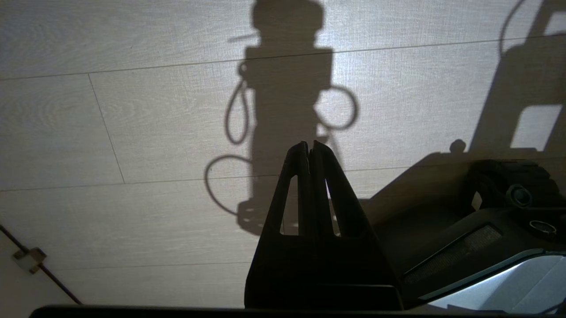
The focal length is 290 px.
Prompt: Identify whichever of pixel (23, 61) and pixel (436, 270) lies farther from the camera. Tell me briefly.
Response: Pixel (23, 61) lies farther out.

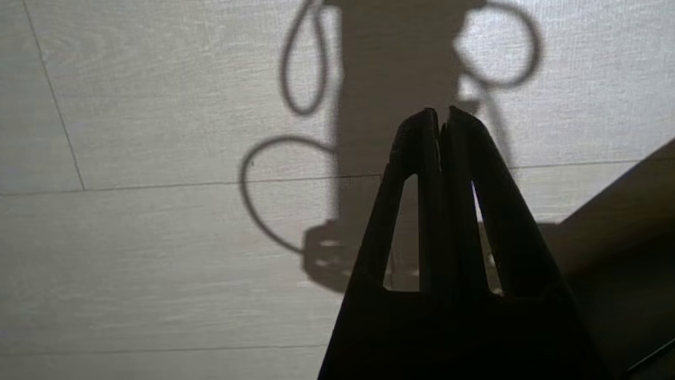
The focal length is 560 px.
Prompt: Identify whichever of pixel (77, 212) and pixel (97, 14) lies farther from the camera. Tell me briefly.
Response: Pixel (77, 212) lies farther out.

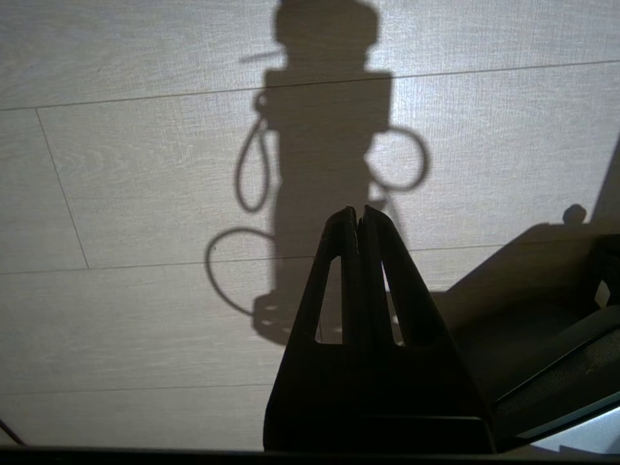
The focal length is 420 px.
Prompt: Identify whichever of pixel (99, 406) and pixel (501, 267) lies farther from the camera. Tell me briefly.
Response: Pixel (99, 406) lies farther out.

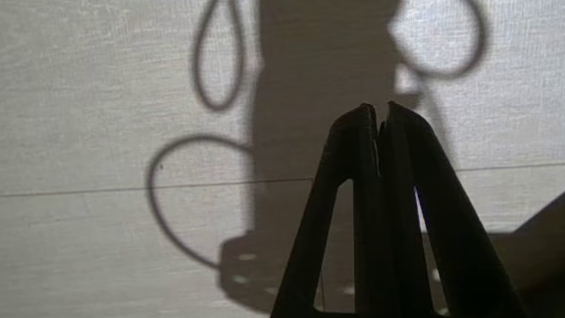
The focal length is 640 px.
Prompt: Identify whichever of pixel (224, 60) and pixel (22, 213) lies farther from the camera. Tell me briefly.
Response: Pixel (22, 213) lies farther out.

